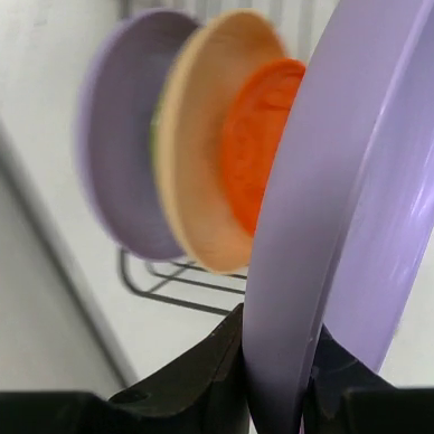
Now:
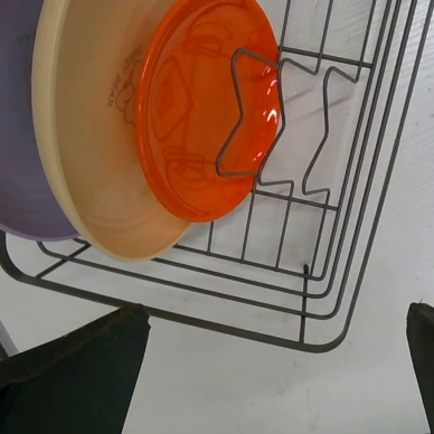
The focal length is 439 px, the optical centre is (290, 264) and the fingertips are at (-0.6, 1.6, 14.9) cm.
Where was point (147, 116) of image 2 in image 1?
[229, 163]
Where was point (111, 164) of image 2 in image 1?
[204, 200]
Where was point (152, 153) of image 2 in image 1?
[233, 190]
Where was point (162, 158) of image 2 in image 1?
[240, 192]
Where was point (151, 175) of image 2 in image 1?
[232, 206]
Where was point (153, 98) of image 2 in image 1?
[233, 150]
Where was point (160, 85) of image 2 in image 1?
[237, 140]
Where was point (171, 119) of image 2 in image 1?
[246, 163]
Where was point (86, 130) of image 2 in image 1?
[188, 177]
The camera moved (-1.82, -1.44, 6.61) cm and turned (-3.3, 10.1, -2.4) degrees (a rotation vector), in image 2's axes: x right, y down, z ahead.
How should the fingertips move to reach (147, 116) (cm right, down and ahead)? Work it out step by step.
Match in image 1: (229, 163)
Lens distortion: small
Corrected for the turn = (229, 163) rotated by (3.3, -10.1, 2.4) degrees = (151, 127)
Parallax in y = 127 - 116 = 11 px
Pixels from centre = 127 - 264 = -137 px
Depth = (focal length * move down - pixels from centre * move ahead) / parallax = (439 * (-1.44) - (-137) * 6.61) / 11 = (-632.16 - (-905.57)) / 11 = 273.41 / 11 = 24.9 cm
Right of the camera = (x - centre x) * depth / focal length = (147 - 290) * 24.9 / 439 = -8.1 cm
Down from the camera = (y - centre y) * depth / focal length = (116 - 264) * 24.9 / 439 = -8.4 cm
From the fingertips = (right, down, depth) - fingertips = (-8.1, -8.4, 24.9) - (-0.6, 1.6, 14.9) = (-7.5, -10.0, 10.0) cm
Between the fingers? no
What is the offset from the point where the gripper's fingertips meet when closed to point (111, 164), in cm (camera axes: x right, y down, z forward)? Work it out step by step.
Match in image 1: (204, 200)
Lens distortion: small, but there's too little parallax to triangulate reliably
Estimated depth ≈ 25.0 cm
Right of the camera = (x - centre x) * depth / focal length = (111 - 290) * 25.0 / 439 = -10.2 cm
Down from the camera = (y - centre y) * depth / focal length = (164 - 264) * 25.0 / 439 = -5.7 cm
From the fingertips = (right, down, depth) - fingertips = (-10.2, -5.7, 25.0) - (-0.6, 1.6, 14.9) = (-9.6, -7.3, 10.1) cm
Between the fingers? no
